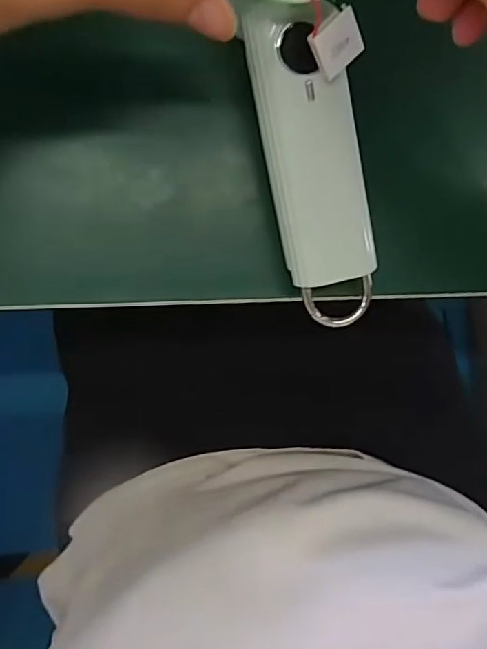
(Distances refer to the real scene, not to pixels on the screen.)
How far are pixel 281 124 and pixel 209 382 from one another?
408 millimetres

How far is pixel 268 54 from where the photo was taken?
20.7cm

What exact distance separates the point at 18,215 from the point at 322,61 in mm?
168

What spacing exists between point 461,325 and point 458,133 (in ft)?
2.561

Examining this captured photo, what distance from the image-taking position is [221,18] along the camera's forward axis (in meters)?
0.176

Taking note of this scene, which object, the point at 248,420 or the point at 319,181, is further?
the point at 248,420

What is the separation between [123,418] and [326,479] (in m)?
0.284

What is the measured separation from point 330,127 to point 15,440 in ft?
3.261

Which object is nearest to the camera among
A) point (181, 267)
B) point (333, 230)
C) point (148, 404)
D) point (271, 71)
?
point (271, 71)

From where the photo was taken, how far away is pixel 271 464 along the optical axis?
37.6cm

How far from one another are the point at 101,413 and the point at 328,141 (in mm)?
406

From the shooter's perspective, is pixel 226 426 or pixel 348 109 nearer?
pixel 348 109

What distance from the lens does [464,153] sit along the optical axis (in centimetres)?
30.6

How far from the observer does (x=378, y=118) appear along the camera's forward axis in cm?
32.0

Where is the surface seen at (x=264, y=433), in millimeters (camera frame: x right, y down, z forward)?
(23, 119, 598)

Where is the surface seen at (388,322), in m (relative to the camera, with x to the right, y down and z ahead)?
(0.160, -0.003, 0.580)

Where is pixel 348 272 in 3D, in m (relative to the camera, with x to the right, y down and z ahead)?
(0.048, -0.024, 0.240)

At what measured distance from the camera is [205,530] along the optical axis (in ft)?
0.976

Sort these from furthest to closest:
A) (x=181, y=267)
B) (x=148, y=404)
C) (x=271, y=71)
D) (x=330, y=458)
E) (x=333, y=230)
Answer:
1. (x=148, y=404)
2. (x=330, y=458)
3. (x=181, y=267)
4. (x=333, y=230)
5. (x=271, y=71)

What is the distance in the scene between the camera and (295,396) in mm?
601

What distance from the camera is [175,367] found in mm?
576

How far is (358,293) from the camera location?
0.811ft

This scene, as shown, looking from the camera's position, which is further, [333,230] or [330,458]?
[330,458]
